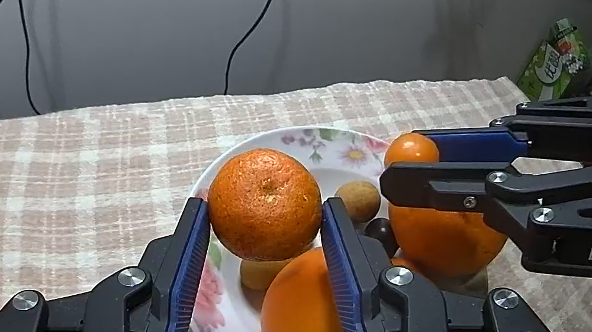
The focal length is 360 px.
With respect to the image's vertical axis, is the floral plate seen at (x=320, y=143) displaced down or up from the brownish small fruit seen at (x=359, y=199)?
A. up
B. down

A

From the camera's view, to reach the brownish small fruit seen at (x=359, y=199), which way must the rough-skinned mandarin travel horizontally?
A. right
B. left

A

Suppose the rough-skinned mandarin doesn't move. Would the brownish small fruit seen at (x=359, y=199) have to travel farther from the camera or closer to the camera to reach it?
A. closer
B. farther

A

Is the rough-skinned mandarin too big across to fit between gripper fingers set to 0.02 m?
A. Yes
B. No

A

